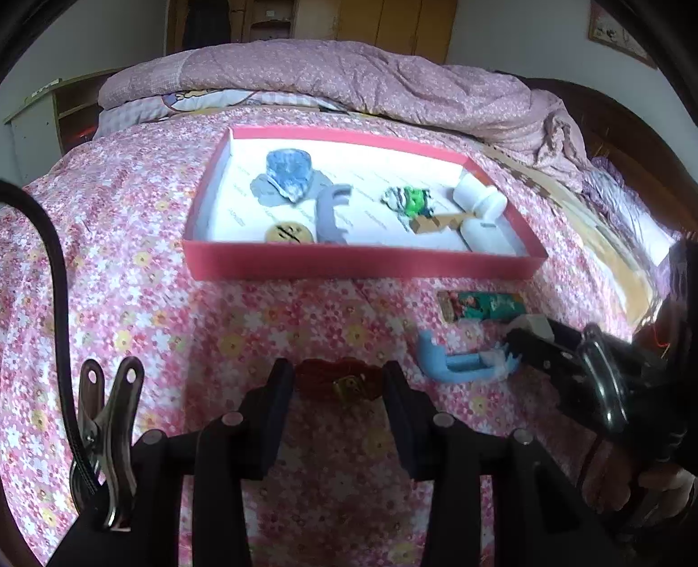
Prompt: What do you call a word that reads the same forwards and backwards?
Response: A palindrome

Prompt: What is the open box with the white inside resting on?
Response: A floral bedspread

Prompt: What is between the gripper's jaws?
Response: A dark red object

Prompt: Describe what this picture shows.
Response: A black gripper reaches over a bed with a pink floral cover, where an open box with a white inside holds several small objects and a few more items lie in front of it.

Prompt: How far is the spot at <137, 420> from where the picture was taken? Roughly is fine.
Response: 91 millimetres.

